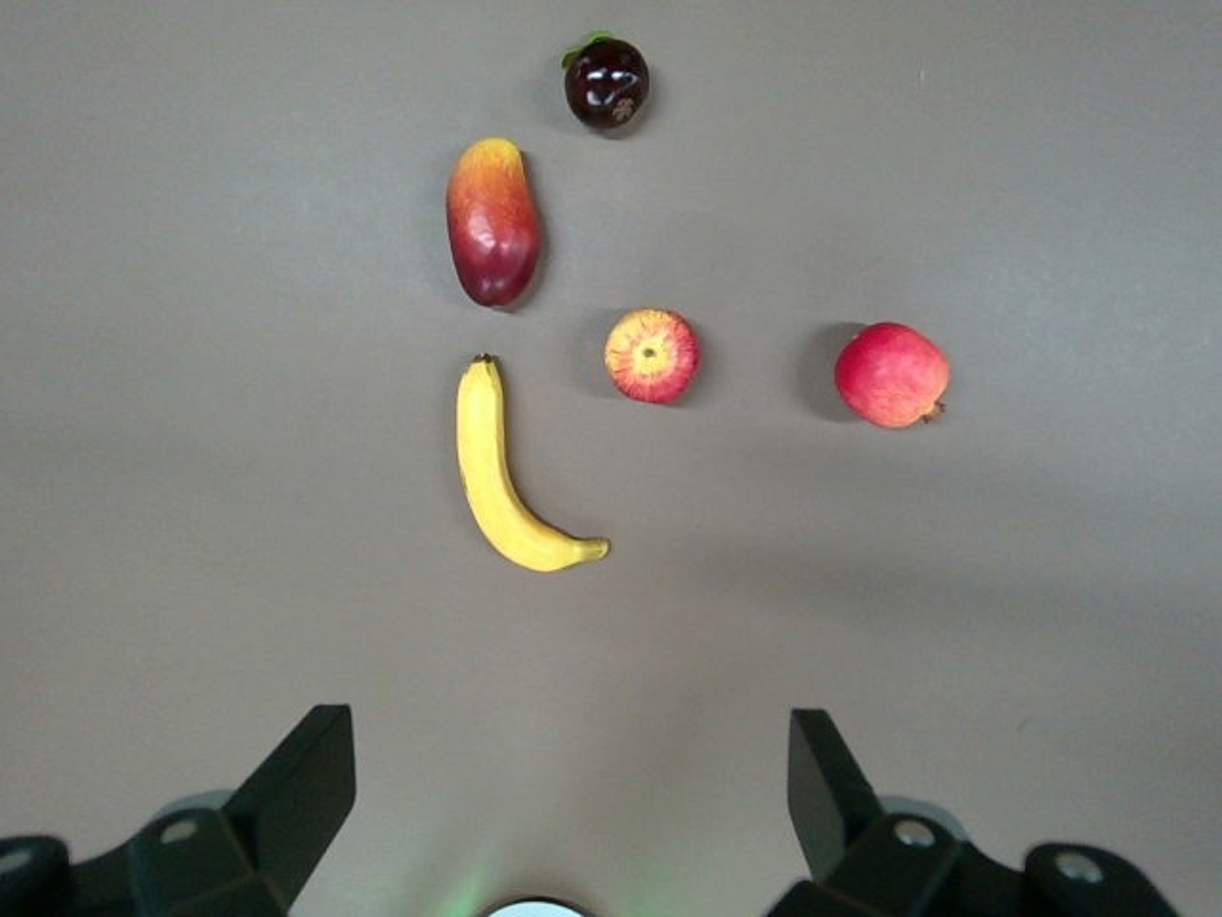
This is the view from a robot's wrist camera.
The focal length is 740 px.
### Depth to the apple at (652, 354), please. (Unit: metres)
0.538

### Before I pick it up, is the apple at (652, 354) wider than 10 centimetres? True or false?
False.

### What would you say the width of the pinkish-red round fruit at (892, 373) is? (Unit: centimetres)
7.8

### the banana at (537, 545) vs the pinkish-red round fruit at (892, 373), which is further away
banana

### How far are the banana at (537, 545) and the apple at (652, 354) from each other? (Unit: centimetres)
18.4

